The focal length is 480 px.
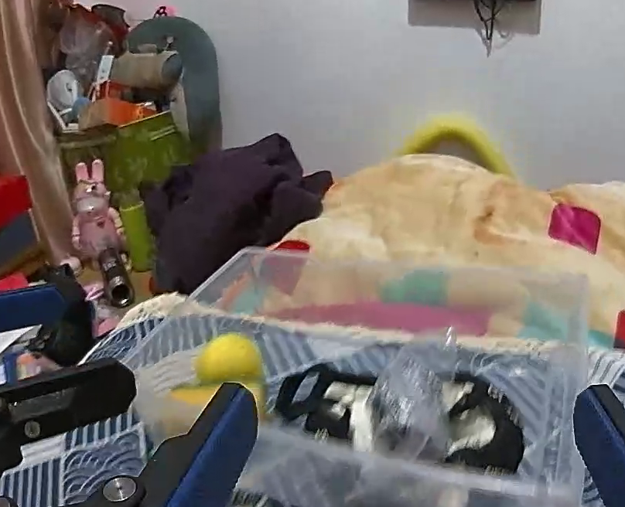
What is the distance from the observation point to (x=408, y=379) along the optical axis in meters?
0.231

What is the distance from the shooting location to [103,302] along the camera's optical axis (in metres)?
0.959

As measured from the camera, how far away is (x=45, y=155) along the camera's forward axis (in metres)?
1.591

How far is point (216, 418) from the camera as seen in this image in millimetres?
97

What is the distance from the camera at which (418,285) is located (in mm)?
320

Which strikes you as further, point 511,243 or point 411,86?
point 411,86

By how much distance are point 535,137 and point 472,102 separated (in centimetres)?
23.4

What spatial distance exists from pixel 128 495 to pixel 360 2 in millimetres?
1619

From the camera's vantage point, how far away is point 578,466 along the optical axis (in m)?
0.149

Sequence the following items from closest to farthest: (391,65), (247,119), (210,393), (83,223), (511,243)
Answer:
(210,393)
(511,243)
(83,223)
(391,65)
(247,119)

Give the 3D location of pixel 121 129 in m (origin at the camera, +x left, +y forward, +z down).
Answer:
(0.650, 1.476, -0.408)

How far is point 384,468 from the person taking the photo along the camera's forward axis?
17.8 centimetres

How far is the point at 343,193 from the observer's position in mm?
865

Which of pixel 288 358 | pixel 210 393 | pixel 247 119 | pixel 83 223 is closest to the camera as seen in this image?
pixel 210 393

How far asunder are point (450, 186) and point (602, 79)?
2.839 feet

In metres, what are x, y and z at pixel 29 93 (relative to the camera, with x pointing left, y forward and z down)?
(1.123, 1.543, -0.608)

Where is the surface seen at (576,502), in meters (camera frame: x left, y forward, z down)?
(-0.095, 0.141, 0.095)

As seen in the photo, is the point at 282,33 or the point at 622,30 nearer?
the point at 622,30

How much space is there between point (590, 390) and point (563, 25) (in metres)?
1.469

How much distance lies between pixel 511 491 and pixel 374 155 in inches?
61.78

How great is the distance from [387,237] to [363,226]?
4.6 cm

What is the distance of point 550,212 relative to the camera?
2.263 ft

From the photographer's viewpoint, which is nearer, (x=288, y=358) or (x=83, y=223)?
(x=288, y=358)
